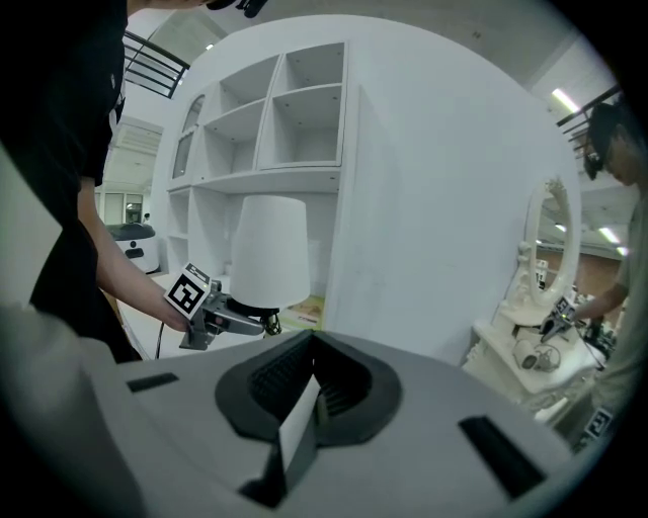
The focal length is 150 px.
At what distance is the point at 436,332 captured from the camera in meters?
0.604

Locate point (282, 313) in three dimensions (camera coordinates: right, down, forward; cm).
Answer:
(-14.5, 20.3, 53.0)

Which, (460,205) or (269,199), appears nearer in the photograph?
(269,199)

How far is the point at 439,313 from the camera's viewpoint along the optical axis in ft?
1.937

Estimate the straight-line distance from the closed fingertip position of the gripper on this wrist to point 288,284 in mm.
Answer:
144

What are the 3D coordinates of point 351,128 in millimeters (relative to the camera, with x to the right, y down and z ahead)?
(97, -427, 415)

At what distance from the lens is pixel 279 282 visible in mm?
235

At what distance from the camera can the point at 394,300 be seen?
639 mm

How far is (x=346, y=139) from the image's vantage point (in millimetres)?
372

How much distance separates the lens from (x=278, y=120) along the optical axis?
476 millimetres

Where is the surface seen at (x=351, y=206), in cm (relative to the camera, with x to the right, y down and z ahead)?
(12.5, -21.7, 63.0)

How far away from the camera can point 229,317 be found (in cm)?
23.7

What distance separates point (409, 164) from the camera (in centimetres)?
54.5

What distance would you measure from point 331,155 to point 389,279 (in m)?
0.607

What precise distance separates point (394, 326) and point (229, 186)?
3.369ft

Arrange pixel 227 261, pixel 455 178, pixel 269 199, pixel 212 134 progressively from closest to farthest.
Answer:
1. pixel 269 199
2. pixel 455 178
3. pixel 212 134
4. pixel 227 261

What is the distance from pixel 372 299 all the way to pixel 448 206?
1.748 feet

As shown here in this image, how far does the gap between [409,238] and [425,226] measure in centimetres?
8.9

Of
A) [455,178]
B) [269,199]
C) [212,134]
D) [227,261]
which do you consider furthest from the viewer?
[227,261]

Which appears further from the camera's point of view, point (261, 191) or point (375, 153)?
point (261, 191)

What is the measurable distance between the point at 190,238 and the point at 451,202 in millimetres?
1232

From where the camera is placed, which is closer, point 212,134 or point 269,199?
point 269,199

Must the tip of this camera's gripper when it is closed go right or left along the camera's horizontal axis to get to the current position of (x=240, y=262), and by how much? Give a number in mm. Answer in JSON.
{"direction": "left", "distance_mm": 128}

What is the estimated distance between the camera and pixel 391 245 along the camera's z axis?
2.008ft

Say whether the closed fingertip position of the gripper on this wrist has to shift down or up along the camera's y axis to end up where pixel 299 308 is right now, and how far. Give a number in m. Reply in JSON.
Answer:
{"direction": "down", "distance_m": 0.145}

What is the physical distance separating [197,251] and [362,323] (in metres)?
0.926

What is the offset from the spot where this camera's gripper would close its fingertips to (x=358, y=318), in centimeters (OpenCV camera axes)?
(18.0, 23.7, 58.4)
